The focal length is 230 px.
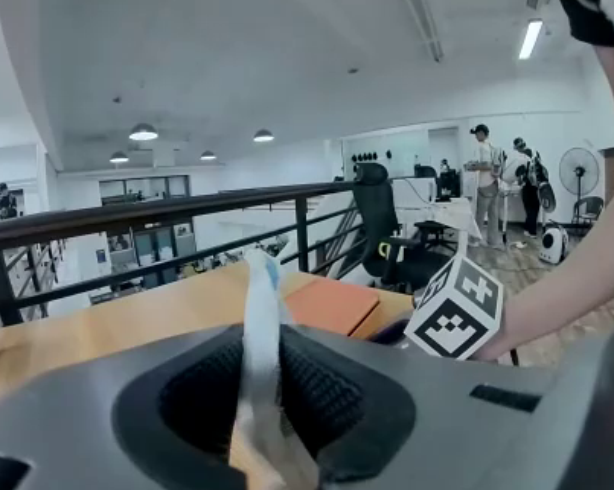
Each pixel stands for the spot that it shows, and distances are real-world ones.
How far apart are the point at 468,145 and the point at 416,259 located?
4.366 metres

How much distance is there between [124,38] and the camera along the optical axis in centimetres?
187.0

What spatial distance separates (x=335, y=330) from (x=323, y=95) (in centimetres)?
625.5

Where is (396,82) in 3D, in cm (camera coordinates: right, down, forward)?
(220.3, -360.4, 440.9)

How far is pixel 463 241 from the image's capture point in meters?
1.756

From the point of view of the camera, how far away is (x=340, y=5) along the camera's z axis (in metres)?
2.305

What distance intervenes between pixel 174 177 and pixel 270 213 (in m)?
3.237

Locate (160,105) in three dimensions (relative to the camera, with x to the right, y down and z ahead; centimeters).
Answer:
(-351.0, -337.7, 422.0)

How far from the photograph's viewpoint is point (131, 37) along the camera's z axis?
1.909m

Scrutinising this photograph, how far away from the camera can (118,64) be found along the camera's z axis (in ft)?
7.666

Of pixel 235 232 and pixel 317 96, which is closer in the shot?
pixel 317 96

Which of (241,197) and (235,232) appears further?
(235,232)

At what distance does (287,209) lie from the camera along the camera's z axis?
23.435 ft

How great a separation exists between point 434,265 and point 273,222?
20.015 feet

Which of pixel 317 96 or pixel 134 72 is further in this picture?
pixel 317 96

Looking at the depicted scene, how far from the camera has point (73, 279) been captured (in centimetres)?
223.7

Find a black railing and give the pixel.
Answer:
[162,219]

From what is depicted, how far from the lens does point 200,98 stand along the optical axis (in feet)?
14.632
